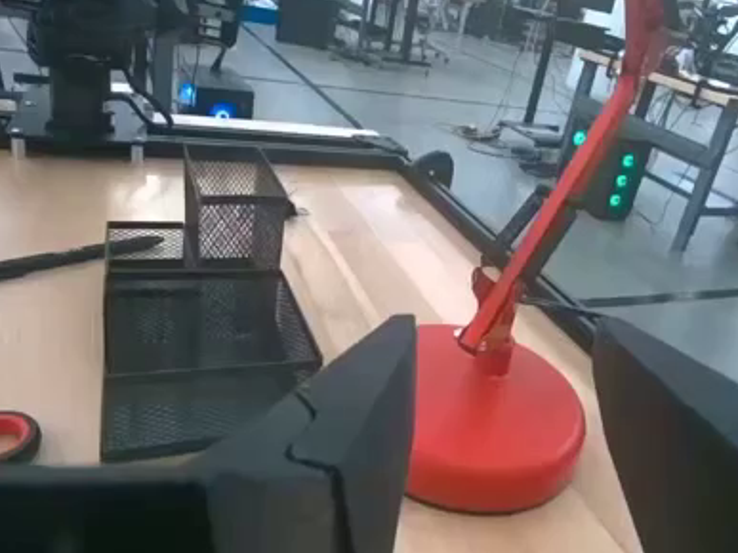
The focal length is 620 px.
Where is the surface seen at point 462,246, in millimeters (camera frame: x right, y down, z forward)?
(98, -31, 634)

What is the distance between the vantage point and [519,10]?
14.220 feet

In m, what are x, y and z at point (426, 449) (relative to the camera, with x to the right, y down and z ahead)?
(0.031, 0.089, 0.323)

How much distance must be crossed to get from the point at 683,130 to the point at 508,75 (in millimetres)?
1623

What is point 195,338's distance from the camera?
40.9cm

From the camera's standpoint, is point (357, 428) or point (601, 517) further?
point (601, 517)

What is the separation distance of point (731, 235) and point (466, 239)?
3476 mm

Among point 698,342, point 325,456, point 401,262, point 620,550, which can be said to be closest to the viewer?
point 325,456

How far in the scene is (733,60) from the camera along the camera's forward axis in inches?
117.79

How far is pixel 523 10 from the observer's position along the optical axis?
4290 millimetres

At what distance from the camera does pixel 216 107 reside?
279.9cm

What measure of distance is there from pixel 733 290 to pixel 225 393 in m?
2.984

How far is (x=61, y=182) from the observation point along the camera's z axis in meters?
0.621

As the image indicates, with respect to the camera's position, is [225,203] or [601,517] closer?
[601,517]

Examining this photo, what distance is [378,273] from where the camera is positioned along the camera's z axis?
551 mm

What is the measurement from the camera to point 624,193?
3.292m

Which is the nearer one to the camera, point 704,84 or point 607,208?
point 704,84

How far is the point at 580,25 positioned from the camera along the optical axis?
333.8 centimetres

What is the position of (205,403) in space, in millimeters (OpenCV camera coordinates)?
(-91, 71, 365)

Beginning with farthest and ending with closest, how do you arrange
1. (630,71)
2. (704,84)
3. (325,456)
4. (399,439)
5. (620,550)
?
(704,84) > (630,71) > (620,550) > (399,439) > (325,456)

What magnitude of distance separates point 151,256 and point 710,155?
3.098 meters

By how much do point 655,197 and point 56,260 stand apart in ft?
11.782

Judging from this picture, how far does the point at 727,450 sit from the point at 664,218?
3.776 metres
